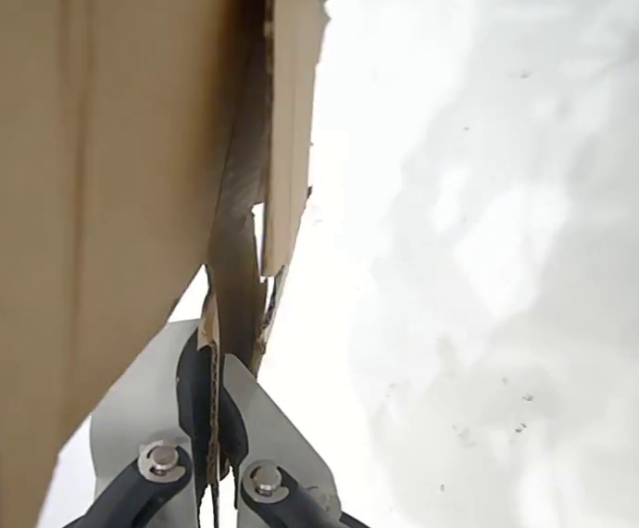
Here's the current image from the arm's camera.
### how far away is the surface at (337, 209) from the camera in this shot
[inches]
17.8

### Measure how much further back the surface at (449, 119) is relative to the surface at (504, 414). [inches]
4.5

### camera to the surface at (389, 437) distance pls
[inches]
13.6

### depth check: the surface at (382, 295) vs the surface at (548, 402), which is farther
surface at (382, 295)

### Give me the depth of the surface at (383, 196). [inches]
17.1

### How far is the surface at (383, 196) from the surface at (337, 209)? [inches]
1.7

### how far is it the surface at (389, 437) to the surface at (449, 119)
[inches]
10.7

